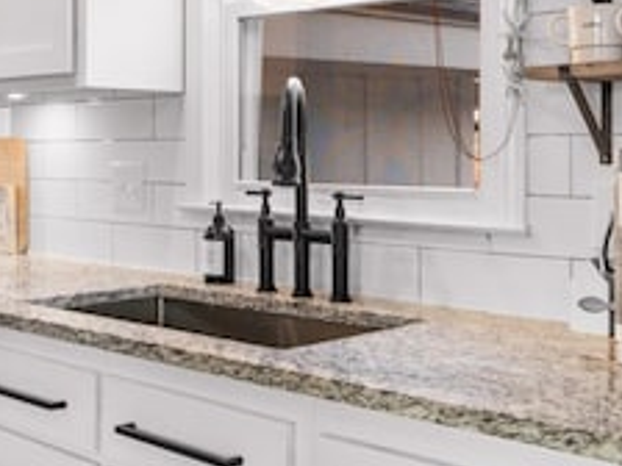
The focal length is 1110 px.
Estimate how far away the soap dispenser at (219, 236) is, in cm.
252.0
